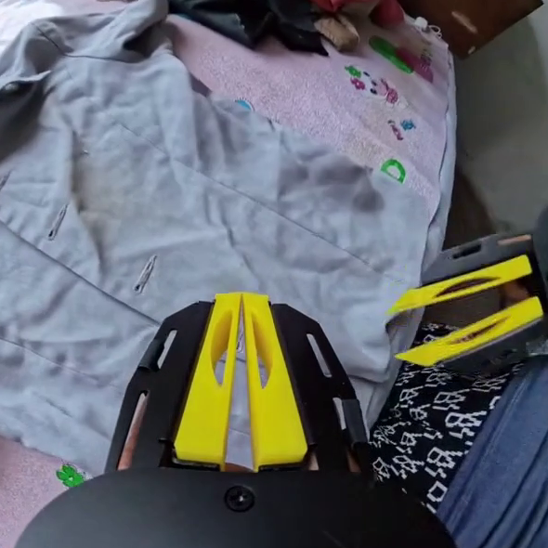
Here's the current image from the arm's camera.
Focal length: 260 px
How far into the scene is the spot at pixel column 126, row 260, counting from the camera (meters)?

Depth: 0.180 m.

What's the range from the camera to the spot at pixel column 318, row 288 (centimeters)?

Roughly 22.1 cm from the viewpoint.

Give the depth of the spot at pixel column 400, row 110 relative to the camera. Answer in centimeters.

About 37.3 cm from the camera.

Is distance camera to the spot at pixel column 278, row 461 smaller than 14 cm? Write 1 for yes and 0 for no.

1

